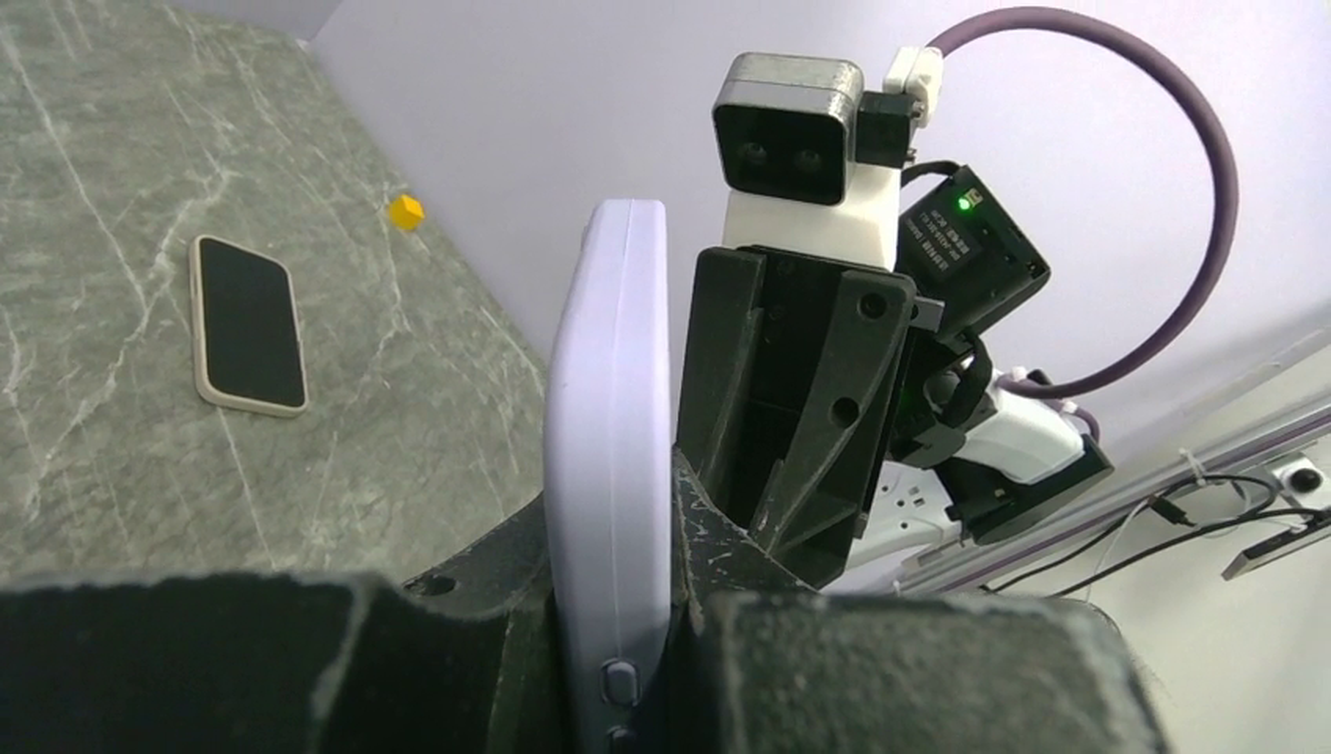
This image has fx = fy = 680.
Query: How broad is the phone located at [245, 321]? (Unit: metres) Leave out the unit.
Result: 0.078
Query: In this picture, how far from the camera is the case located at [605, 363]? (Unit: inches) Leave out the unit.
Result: 3.1
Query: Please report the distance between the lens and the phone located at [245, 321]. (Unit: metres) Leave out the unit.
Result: 0.504
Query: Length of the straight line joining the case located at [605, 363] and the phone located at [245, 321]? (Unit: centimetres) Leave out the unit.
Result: 52.7
